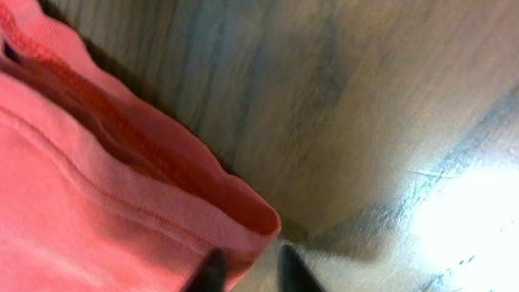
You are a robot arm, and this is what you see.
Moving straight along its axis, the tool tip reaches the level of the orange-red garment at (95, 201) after 14 mm.
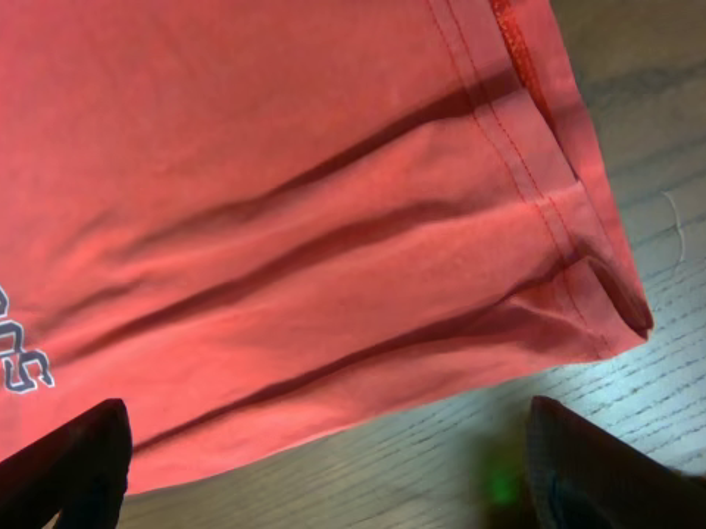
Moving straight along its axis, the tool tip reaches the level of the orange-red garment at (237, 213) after 153 mm.
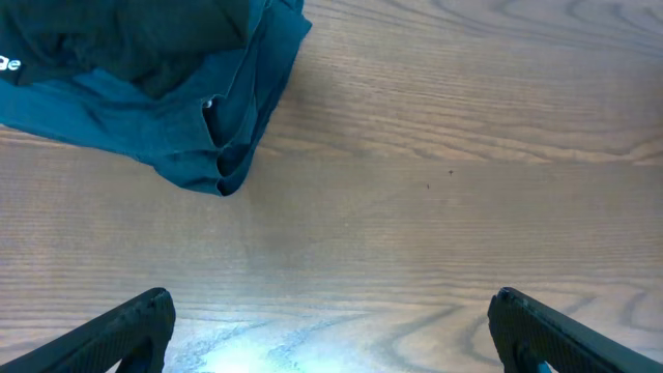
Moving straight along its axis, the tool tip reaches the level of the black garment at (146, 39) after 235 mm.
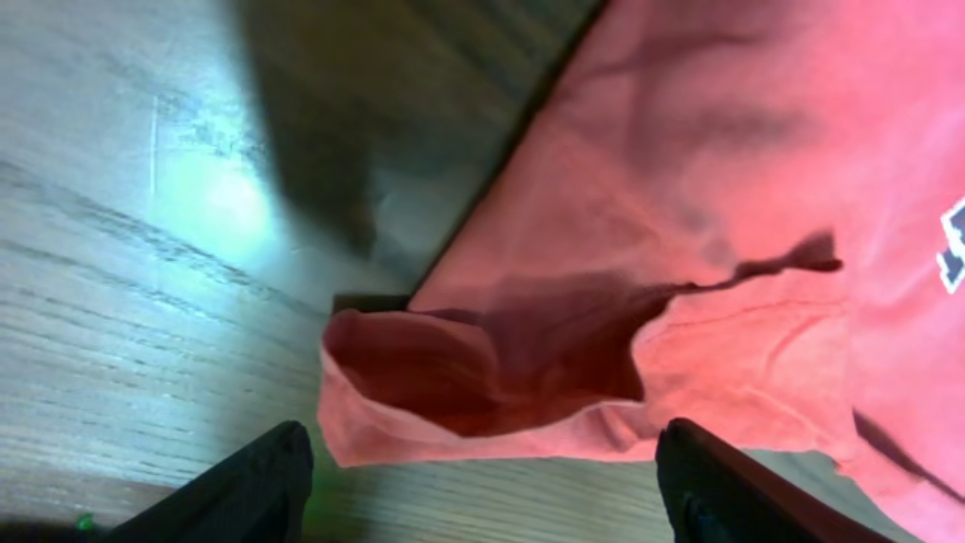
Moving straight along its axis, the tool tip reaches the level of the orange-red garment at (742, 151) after 71 mm.
